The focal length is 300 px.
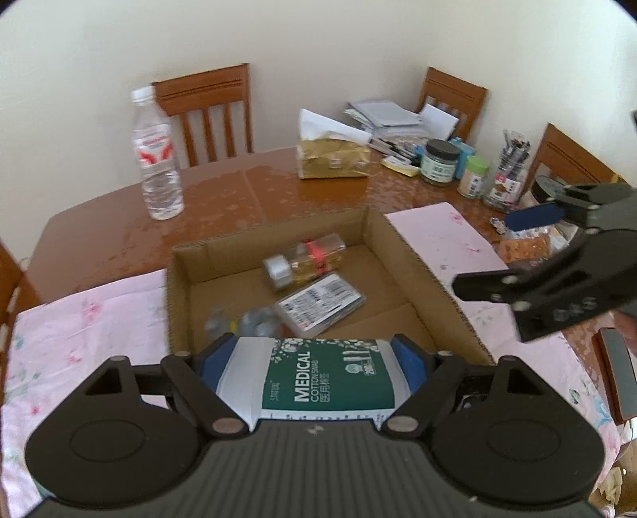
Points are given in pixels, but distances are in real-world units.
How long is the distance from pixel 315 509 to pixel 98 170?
4.444ft

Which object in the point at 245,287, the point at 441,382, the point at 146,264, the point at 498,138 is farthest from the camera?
the point at 498,138

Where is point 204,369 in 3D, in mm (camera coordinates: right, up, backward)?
(-43, -39, -104)

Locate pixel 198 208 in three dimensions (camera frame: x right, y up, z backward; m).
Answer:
(-0.196, 0.101, -0.464)

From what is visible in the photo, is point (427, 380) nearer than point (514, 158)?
Yes

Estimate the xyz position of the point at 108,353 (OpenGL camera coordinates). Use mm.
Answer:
(-237, -97, -270)

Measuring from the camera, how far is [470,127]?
106.4 cm

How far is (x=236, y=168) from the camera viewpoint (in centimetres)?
55.9

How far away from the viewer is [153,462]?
0.043m

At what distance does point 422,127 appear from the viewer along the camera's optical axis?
108.8cm

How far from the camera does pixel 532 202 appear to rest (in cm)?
31.7

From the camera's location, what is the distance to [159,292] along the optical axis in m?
0.335

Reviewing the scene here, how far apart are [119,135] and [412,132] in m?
1.181

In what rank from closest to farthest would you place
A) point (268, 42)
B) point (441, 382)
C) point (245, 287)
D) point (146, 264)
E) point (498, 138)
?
point (441, 382)
point (245, 287)
point (146, 264)
point (268, 42)
point (498, 138)

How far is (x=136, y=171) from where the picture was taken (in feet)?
3.398

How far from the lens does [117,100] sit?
80.2 cm

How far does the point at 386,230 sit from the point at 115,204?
0.503 meters

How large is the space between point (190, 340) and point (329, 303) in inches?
5.86

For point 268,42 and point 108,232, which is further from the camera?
point 268,42

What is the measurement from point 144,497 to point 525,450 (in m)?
0.075

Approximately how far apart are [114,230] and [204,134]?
2.515 feet

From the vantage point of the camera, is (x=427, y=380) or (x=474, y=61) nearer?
(x=427, y=380)

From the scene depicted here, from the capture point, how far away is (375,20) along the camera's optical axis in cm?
95.4
